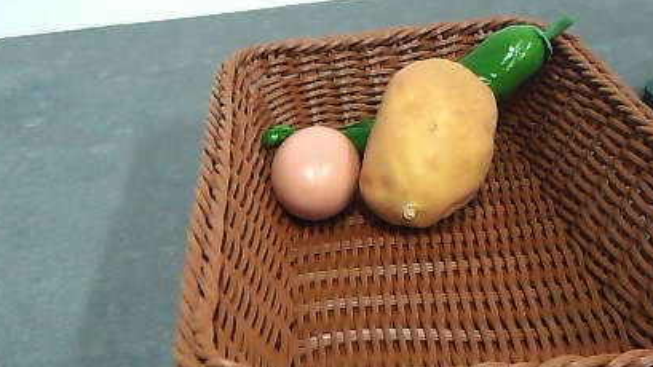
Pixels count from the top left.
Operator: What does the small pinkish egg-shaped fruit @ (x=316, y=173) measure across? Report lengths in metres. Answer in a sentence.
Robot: From the image, the width of the small pinkish egg-shaped fruit @ (x=316, y=173) is estimated at 0.041 metres.
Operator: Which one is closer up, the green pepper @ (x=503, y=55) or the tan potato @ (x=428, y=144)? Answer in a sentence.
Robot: Comparing the green pepper @ (x=503, y=55) and the tan potato @ (x=428, y=144), the smaller distance from the camera belongs to the tan potato.
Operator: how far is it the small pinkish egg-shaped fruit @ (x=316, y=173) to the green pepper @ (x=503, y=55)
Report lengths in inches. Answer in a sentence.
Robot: The distance from the small pinkish egg-shaped fruit @ (x=316, y=173) to the green pepper @ (x=503, y=55) is 5.2 inches.
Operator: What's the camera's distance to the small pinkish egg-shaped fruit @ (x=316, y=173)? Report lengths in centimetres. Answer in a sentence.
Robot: The distance between the lens and the small pinkish egg-shaped fruit @ (x=316, y=173) is 33.6 centimetres.
